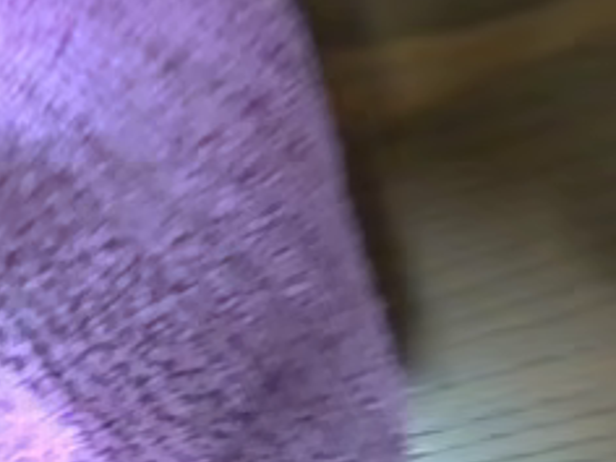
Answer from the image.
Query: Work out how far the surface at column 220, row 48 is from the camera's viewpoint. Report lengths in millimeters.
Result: approx. 114 millimeters
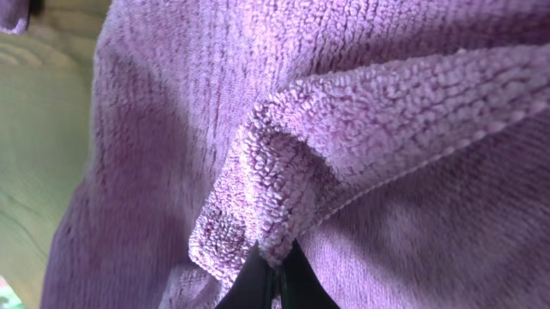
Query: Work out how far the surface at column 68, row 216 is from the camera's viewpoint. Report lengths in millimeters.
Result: approx. 138 millimeters
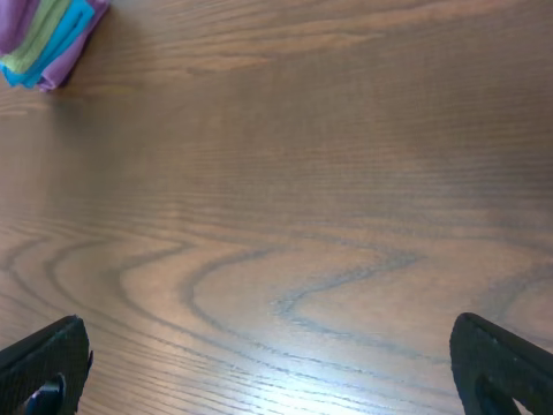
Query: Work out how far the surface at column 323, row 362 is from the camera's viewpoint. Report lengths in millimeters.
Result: approx. 268 millimeters
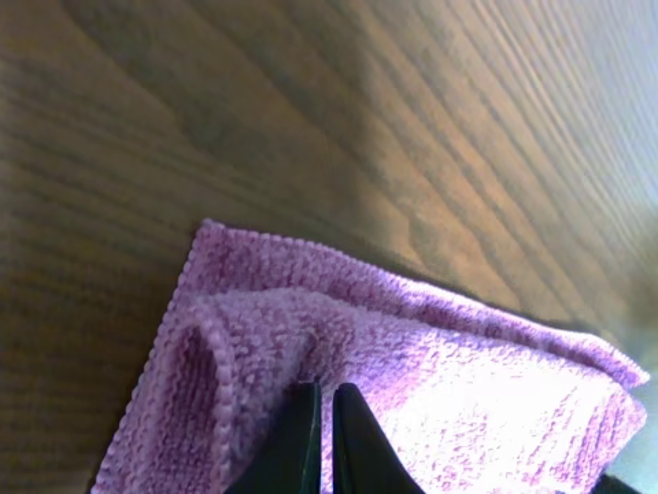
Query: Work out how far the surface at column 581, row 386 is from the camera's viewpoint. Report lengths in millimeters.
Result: approx. 240 millimeters
